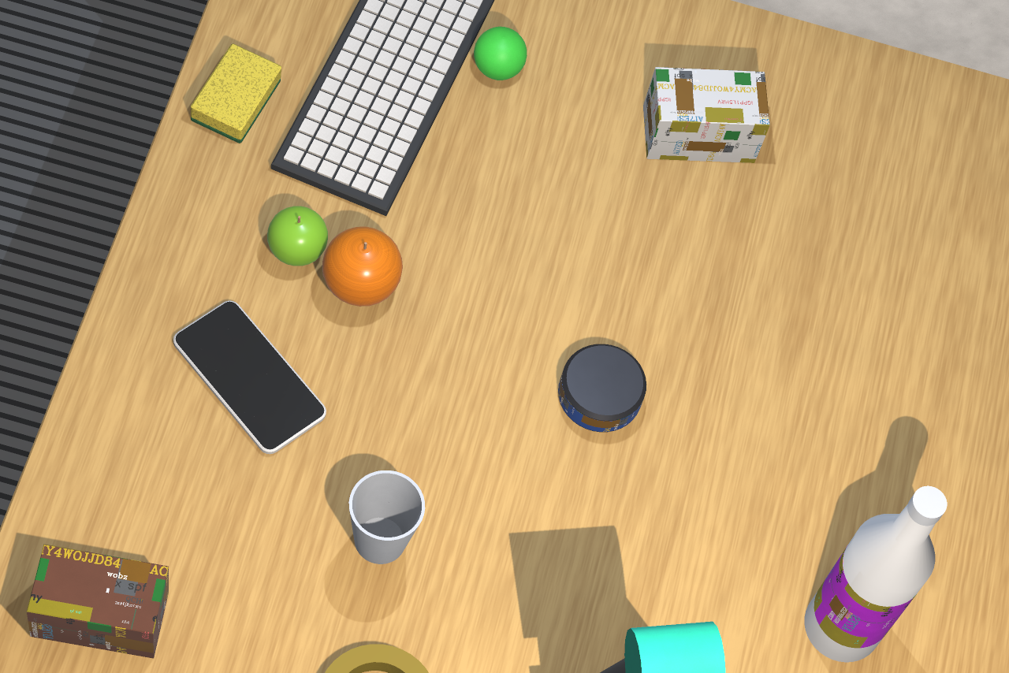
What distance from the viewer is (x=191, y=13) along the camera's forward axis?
333.6 centimetres

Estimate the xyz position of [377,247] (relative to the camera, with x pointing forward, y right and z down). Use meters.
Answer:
(2.328, -0.125, -0.088)

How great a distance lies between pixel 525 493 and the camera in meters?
2.31

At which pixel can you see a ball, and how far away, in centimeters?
(500, 53), 247.8 centimeters

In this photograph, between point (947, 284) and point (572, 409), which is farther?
point (947, 284)

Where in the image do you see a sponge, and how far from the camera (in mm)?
[236,93], 2443 mm

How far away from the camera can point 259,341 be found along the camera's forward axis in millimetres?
2337

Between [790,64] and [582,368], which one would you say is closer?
[582,368]

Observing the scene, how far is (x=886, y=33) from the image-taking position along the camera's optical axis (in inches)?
102.05

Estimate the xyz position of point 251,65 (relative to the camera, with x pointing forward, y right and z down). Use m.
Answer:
(2.461, -0.265, -0.283)

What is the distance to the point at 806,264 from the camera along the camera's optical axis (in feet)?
8.09

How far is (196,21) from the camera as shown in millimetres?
3331

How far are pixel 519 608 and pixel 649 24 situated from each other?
0.70 meters

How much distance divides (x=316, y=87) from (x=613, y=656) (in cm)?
68.2

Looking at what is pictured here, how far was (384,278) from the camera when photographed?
7.636ft

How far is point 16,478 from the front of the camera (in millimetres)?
2981

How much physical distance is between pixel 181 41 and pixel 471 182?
0.98 meters

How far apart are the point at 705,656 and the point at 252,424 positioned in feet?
2.27
